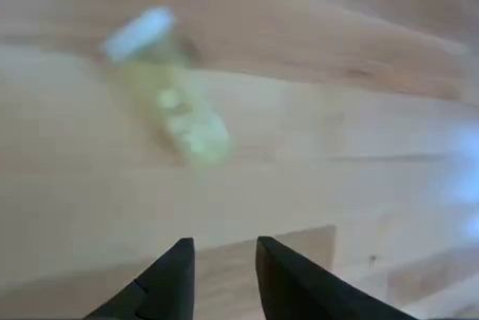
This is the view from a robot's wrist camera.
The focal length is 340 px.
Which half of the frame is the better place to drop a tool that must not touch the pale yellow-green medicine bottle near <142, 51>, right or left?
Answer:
right
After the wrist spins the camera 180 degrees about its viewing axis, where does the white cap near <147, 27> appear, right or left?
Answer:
right
